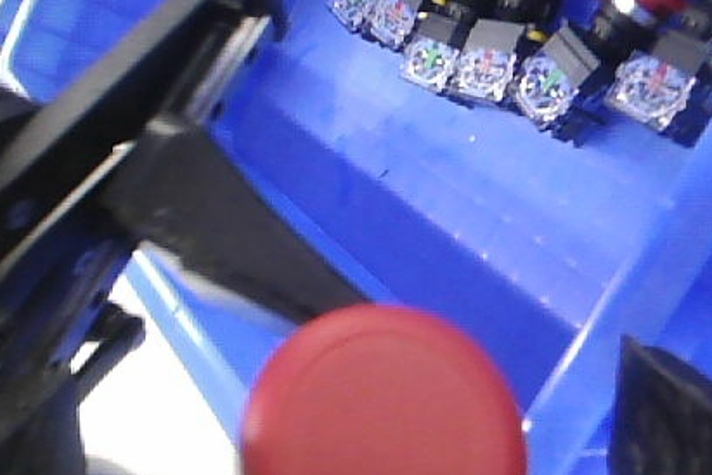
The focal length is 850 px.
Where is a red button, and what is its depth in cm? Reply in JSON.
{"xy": [387, 451], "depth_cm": 10.0}
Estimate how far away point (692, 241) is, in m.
0.168
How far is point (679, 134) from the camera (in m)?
0.332
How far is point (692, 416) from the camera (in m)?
0.094
